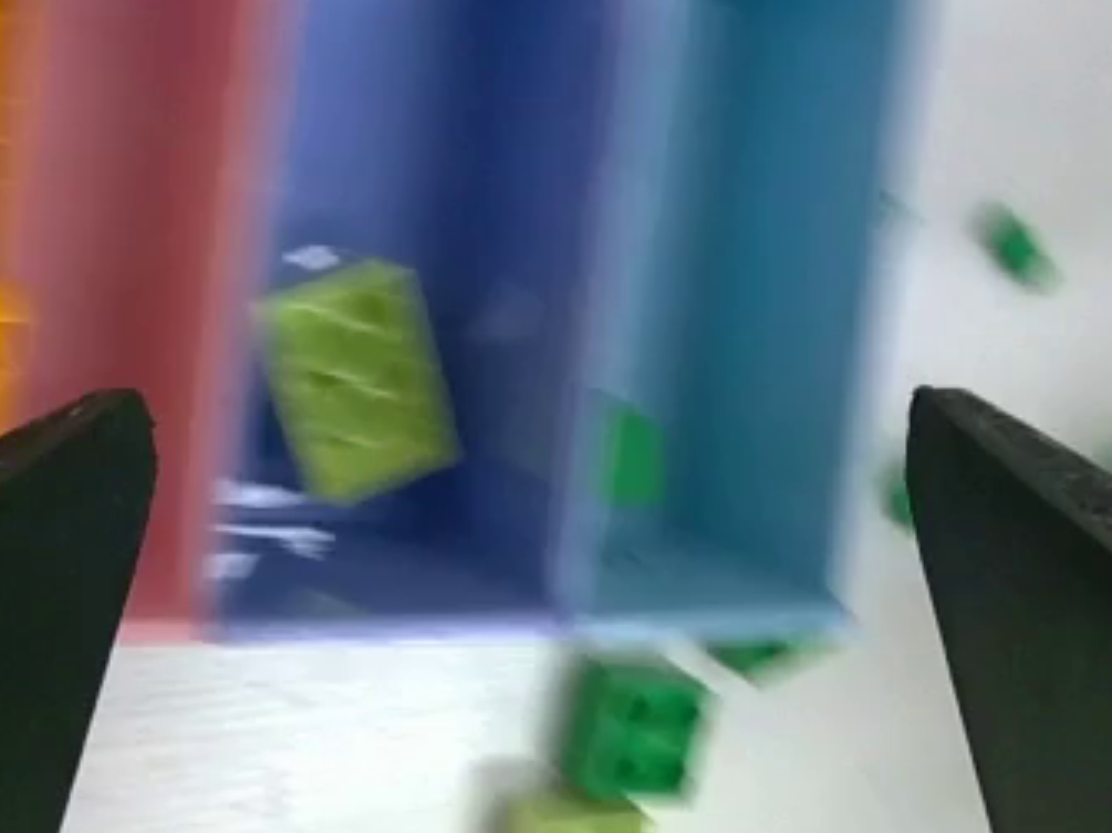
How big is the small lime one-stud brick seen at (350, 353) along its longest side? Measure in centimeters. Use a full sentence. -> At full length, the small lime one-stud brick seen at (350, 353) measures close to 5.1 cm.
